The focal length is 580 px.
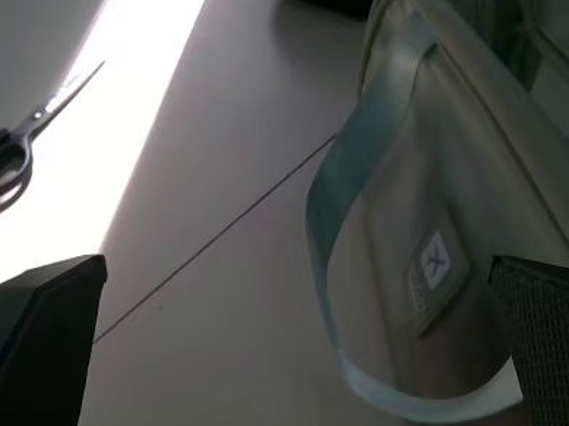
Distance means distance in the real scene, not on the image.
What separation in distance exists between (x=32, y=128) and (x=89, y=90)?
0.06 m

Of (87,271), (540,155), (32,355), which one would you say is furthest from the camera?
(540,155)

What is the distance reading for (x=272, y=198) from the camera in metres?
0.36

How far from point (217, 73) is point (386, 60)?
22.9 centimetres

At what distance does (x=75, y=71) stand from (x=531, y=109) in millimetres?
381

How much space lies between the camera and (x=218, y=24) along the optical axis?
50.8 cm

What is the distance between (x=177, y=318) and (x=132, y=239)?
0.07 metres

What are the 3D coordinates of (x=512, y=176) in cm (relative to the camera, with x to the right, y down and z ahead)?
(6.6, -1.0, 17.2)

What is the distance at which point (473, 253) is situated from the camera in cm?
19.5

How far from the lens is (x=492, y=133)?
0.18 m

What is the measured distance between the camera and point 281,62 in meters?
0.47

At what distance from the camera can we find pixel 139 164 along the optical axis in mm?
382

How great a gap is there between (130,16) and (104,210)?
242mm

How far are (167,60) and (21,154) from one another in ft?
0.48

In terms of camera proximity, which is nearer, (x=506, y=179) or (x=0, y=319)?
(x=0, y=319)

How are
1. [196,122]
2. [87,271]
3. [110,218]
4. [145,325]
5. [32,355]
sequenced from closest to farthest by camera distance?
[32,355] < [87,271] < [145,325] < [110,218] < [196,122]

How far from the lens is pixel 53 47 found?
484mm

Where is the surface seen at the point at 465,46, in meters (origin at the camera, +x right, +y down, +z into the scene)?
(0.061, -0.056, 0.201)

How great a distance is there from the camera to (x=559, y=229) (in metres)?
0.15

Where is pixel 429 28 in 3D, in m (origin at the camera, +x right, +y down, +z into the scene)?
(0.054, -0.069, 0.224)

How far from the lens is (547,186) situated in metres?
0.15

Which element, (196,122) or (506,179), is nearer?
(506,179)
